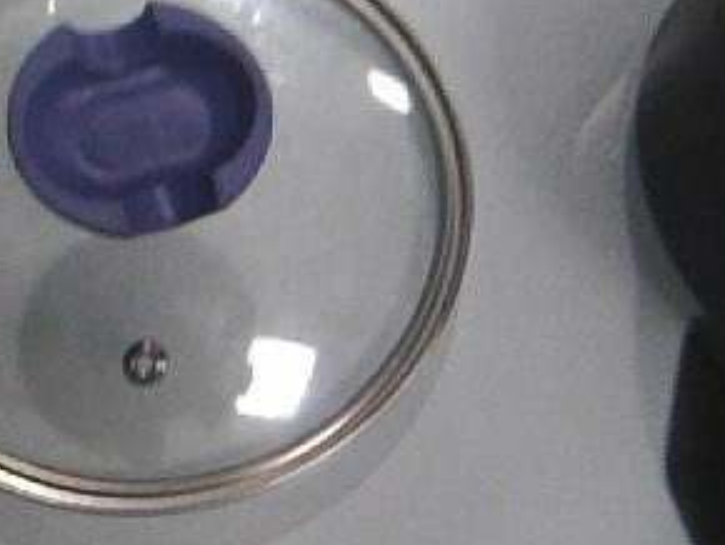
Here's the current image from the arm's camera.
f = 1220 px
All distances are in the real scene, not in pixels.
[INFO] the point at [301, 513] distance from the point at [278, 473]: 11 millimetres
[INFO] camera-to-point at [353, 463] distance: 319 millimetres
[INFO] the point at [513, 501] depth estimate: 320 millimetres
